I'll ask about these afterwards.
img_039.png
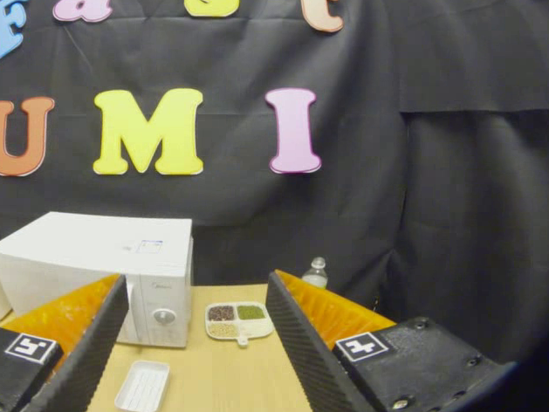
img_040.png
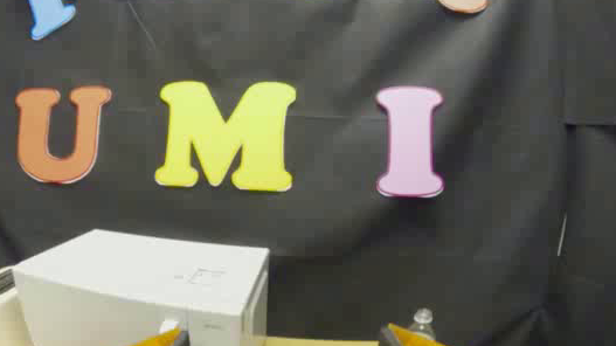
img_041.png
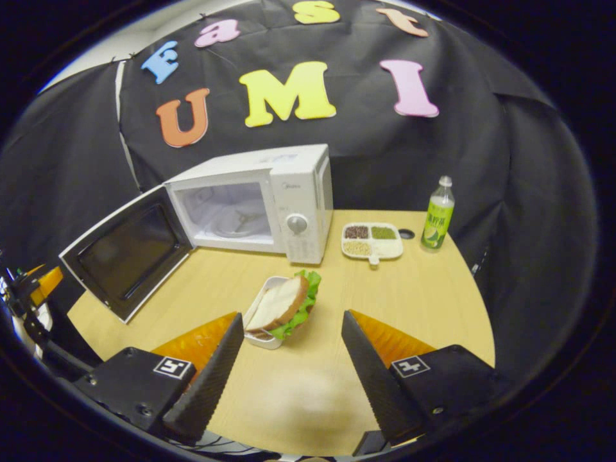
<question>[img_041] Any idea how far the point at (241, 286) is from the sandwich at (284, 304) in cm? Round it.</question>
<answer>Measured in 3D, the distance from the point at (241, 286) to the sandwich at (284, 304) is 22 cm.</answer>
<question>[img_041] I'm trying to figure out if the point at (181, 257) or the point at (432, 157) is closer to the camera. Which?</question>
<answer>Looking at the point at (181, 257) and the point at (432, 157), what sits nearer the lens is the point at (181, 257).</answer>
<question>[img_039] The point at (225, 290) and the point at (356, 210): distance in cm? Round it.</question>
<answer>Between the point at (225, 290) and the point at (356, 210), the distance is 54 cm.</answer>
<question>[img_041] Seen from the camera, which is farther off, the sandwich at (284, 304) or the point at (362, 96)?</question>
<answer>In terms of distance to the camera, between the sandwich at (284, 304) and the point at (362, 96) the larger belongs to the point at (362, 96).</answer>
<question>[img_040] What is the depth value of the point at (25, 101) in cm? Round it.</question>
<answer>From where the picture was taken, the point at (25, 101) is about 84 cm away.</answer>
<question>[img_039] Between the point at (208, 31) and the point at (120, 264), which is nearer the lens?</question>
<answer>Of the point at (120, 264) and the point at (208, 31), the lower depth value goes to the point at (120, 264).</answer>
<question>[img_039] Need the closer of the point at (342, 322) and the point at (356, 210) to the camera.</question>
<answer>Depth-wise, of the point at (342, 322) and the point at (356, 210), the nearer is the point at (342, 322).</answer>
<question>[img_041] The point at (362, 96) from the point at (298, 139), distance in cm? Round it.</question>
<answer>The distance separating the point at (362, 96) and the point at (298, 139) is roughly 32 cm.</answer>
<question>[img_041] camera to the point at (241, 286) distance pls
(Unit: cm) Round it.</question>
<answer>The depth of the point at (241, 286) is 43 cm.</answer>
